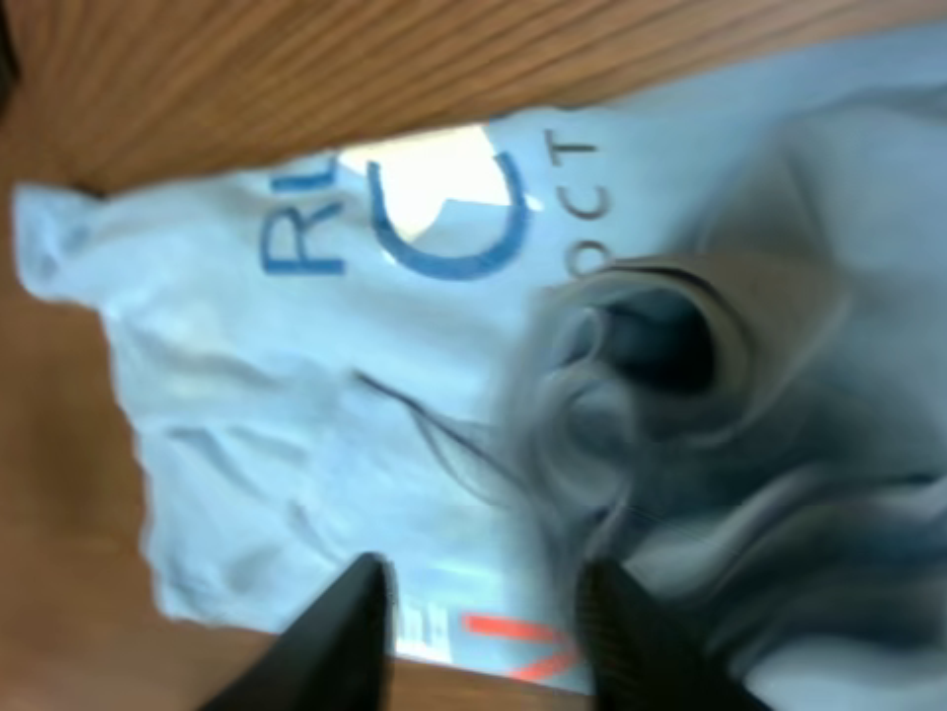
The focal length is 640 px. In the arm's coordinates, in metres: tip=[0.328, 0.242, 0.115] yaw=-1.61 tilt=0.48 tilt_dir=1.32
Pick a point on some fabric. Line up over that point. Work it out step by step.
Fabric: at (316, 289)
Where the gripper would land: (644, 379)
Offset right in the picture: about -0.119 m
Offset up in the picture: about 0.011 m
Picture right, in the arm's axes = (cos(yaw), sin(yaw)) = (cos(-1.61), sin(-1.61)) = (-0.039, -0.999)
Picture up, in the arm's axes = (-sin(yaw), cos(yaw)) = (0.999, -0.039)
Move = offset right * picture right + offset up * picture up = -0.119 * (-0.039, -0.999) + 0.011 * (0.999, -0.039) = (0.016, 0.118) m
Target = tip + move = (0.328, 0.242) + (0.016, 0.118) = (0.344, 0.360) m
Length of the move = sqrt(0.016^2 + 0.118^2) = 0.119 m
Already lined up (within 0.02 m)? 0.119 >= 0.02, so no
